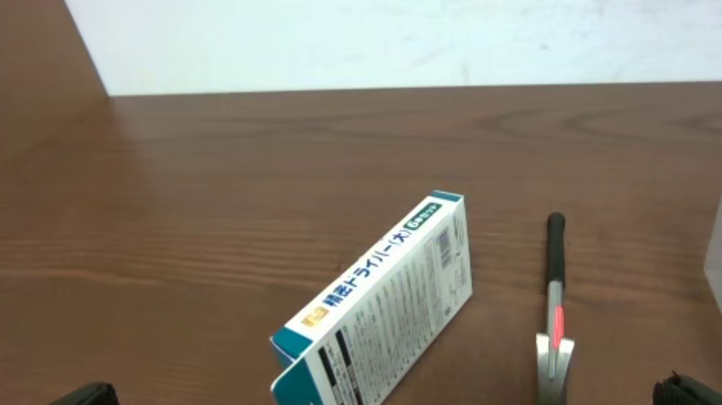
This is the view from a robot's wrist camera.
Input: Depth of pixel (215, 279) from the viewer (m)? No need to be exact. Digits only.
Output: 0.37
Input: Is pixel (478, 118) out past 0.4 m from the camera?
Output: yes
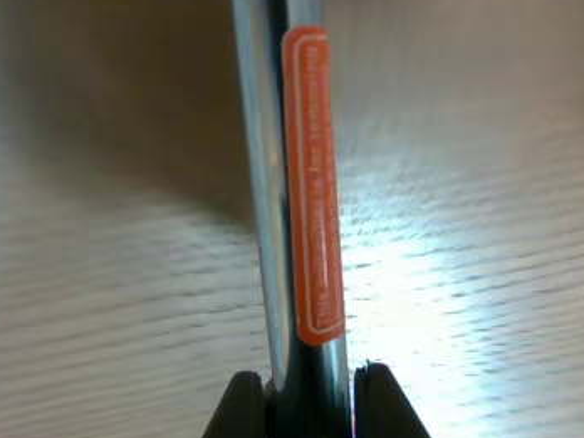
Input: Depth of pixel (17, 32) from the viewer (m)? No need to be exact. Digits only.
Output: 0.11
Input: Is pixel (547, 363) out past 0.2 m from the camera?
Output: no
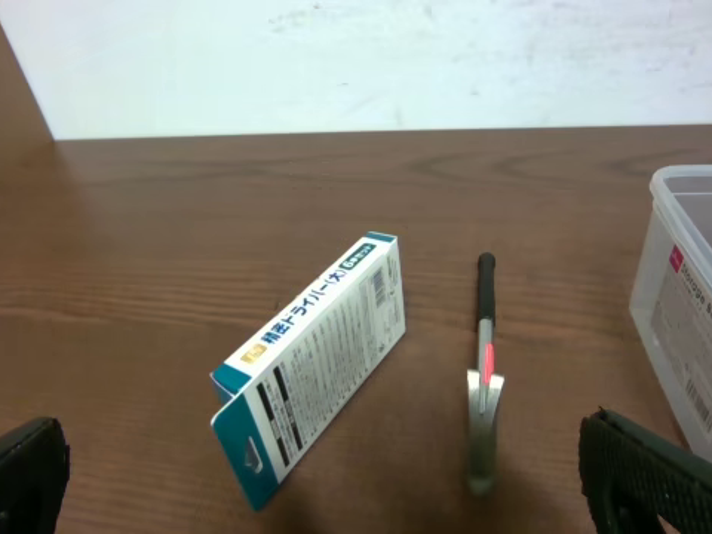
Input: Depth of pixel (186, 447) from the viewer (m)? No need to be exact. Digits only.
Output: 0.27
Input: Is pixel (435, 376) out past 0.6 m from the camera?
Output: no
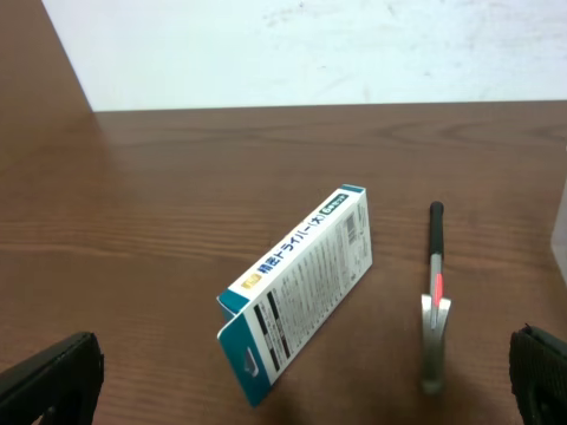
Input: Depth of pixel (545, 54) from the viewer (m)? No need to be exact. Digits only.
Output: 0.49
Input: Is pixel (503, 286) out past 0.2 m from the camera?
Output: yes
